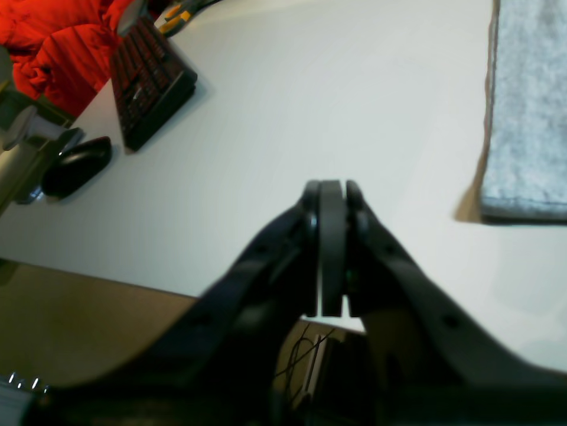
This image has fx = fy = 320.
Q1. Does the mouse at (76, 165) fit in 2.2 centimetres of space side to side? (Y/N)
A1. N

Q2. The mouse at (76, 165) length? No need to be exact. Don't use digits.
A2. eleven centimetres

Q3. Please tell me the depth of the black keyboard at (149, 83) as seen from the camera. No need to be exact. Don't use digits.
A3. forty-two centimetres

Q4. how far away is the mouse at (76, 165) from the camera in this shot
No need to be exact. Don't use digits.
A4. forty-one centimetres

